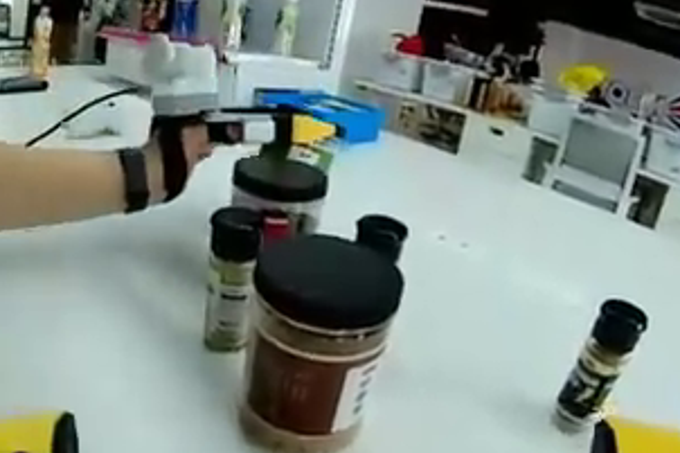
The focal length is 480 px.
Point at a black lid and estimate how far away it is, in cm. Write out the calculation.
Location: (325, 282)
Endpoints: (259, 260), (398, 306)
Size in pixels = √((398 - 259)² + (306 - 260)²) = 146 px
Actual size ≈ 7.9 cm
Distance from the camera = focal length · actual size / size in pixels = 480 · 7.9 / 146 = 26.0 cm
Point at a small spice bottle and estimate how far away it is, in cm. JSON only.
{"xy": [620, 327], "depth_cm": 28.8}
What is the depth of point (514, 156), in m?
2.442
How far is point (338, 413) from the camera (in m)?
0.257
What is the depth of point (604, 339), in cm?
29.6
